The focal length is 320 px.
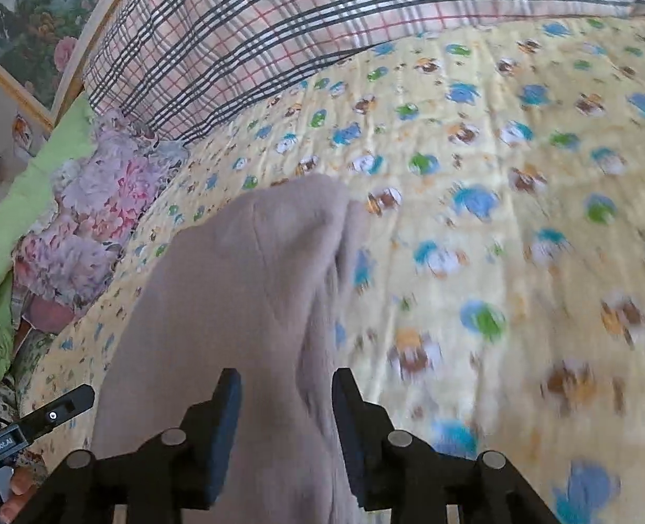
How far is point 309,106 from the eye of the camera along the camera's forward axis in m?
0.389

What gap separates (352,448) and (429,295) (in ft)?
0.433

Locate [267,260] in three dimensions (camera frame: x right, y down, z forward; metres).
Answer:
(-0.037, -0.001, 0.218)

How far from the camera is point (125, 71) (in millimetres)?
476

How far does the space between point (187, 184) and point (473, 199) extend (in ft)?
1.505

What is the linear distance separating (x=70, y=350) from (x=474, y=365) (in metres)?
0.655

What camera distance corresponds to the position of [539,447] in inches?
4.25

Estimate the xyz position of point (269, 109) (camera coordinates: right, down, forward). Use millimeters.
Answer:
(-76, -238, 459)

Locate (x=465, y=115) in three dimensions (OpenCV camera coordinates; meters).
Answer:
(0.135, -0.138, 0.260)

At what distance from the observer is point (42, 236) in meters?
0.468

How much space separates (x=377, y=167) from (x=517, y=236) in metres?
0.140

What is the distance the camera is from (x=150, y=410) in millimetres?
178

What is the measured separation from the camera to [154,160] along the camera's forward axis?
61.5 cm

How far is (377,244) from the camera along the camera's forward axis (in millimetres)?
239

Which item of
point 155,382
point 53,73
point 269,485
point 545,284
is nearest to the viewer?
point 269,485

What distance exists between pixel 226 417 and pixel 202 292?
0.499ft

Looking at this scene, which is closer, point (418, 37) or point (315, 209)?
point (315, 209)

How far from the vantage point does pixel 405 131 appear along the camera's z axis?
0.283 m

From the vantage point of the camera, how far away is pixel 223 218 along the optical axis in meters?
0.282

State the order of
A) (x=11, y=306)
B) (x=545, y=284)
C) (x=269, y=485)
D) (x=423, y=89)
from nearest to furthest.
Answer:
1. (x=269, y=485)
2. (x=545, y=284)
3. (x=423, y=89)
4. (x=11, y=306)

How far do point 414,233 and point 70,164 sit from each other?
69.9 cm

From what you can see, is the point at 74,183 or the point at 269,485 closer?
the point at 269,485

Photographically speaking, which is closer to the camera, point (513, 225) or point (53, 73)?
point (513, 225)
